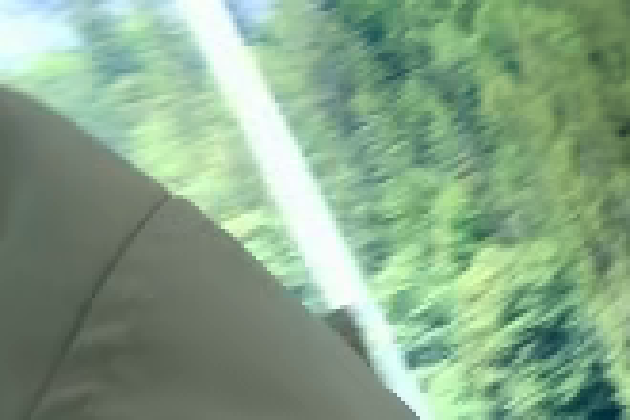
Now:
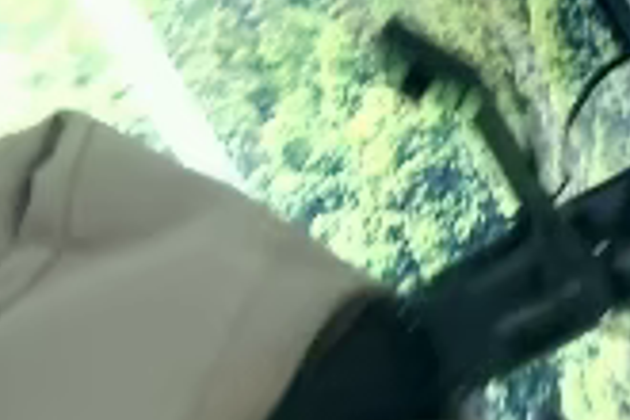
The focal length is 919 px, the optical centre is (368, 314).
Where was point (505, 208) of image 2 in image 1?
[614, 374]
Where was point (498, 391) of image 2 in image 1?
out of view
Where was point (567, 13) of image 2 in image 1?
out of view
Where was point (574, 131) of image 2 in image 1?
out of view
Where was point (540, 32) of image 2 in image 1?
out of view
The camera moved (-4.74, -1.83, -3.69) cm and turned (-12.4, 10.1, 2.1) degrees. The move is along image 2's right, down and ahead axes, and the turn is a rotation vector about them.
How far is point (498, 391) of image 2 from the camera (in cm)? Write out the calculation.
In image 1: out of view, so can't triangulate
Depth by eye ≈ 57.7 cm
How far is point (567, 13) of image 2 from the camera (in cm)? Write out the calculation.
In image 1: out of view, so can't triangulate
Depth by eye ≈ 82.9 cm
